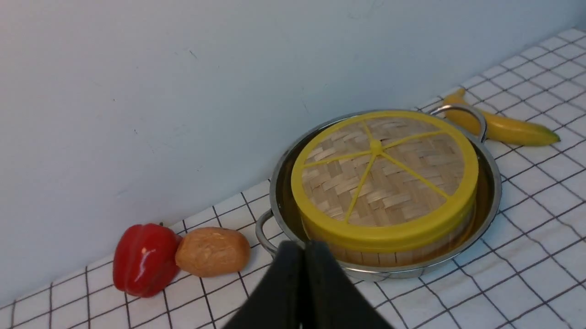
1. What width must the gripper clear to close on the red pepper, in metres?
0.072 m
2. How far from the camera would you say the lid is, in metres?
0.449 m
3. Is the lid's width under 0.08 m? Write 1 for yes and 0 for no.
0
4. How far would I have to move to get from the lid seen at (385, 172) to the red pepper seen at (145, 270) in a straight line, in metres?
0.300 m
